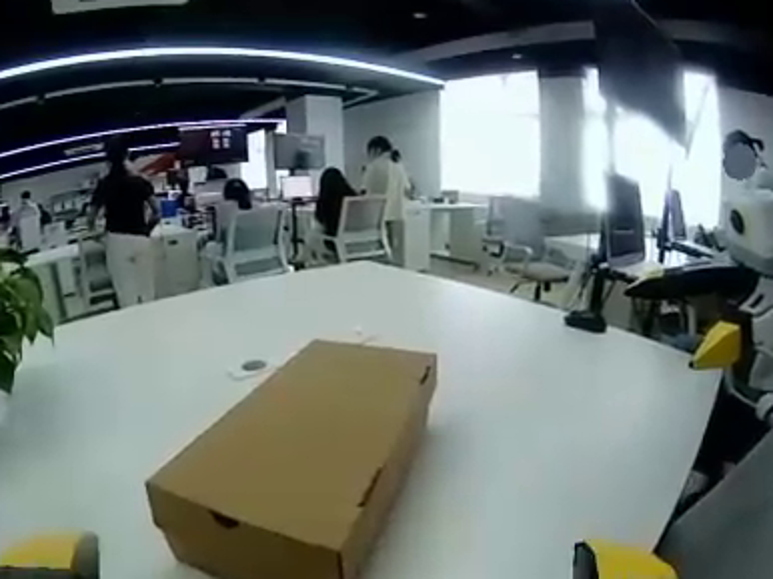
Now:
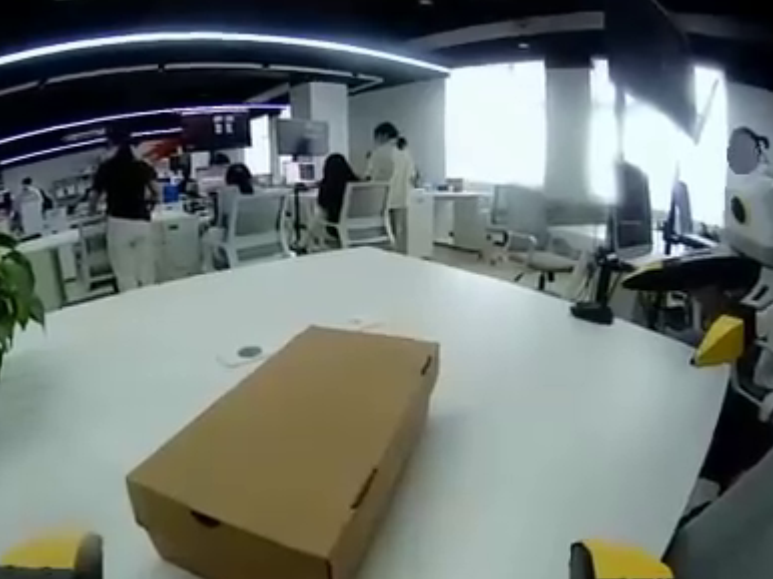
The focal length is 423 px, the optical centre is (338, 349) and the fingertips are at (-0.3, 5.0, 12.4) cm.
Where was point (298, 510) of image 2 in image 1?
[311, 509]
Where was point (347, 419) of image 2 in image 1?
[353, 425]
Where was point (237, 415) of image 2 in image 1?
[249, 425]
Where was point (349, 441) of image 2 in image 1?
[355, 446]
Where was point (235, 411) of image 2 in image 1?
[247, 421]
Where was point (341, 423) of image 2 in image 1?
[348, 429]
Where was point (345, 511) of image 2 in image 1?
[353, 509]
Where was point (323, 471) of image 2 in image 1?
[332, 473]
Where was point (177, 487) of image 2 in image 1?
[196, 491]
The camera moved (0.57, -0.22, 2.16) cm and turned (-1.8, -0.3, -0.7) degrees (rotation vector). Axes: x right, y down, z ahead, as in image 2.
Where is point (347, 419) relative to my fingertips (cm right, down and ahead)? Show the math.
In image 1: (353, 425)
Lens distortion: small
With the camera's turn undone = (353, 425) rotated by (1.8, 0.3, 0.7) degrees = (354, 412)
Parallax in x = 354 − 347 = 7 px, too small to triangulate
Estimated depth ≈ 32.0 cm
Right of the camera = (x − centre x) × depth / focal length = (347 − 338) × 32.0 / 423 = 0.7 cm
Down from the camera = (y − centre y) × depth / focal length = (419 − 349) × 32.0 / 423 = 5.3 cm
Offset = (right, down, depth) − fingertips = (0.7, 5.3, 32.0) − (-0.3, 5.0, 12.4) = (1.0, 0.3, 19.6) cm
If I closed now, would that point be between the fingertips? no
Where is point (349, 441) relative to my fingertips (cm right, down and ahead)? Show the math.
In image 1: (355, 446)
Lens distortion: too large to triangulate
Estimated depth ≈ 29.4 cm
Right of the camera = (x − centre x) × depth / focal length = (349 − 338) × 29.4 / 423 = 0.8 cm
Down from the camera = (y − centre y) × depth / focal length = (441 − 349) × 29.4 / 423 = 6.4 cm
Offset = (right, down, depth) − fingertips = (0.8, 6.4, 29.4) − (-0.3, 5.0, 12.4) = (1.1, 1.4, 17.0) cm
If I closed now, would that point be between the fingertips? no
